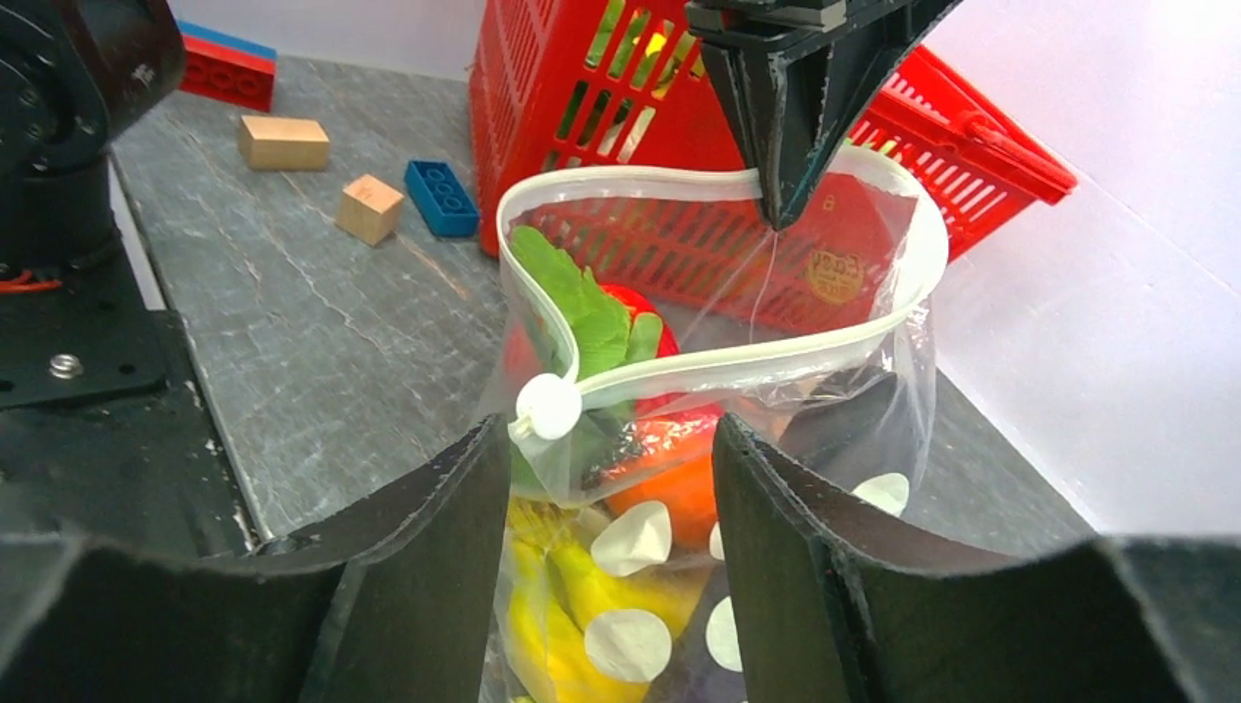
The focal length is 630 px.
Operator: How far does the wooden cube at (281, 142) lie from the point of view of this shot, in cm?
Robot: 41.8
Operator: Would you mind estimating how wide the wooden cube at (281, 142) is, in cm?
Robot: 3.4
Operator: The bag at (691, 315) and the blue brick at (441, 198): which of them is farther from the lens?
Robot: blue brick
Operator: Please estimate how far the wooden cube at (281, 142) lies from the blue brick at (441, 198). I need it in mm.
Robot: 108
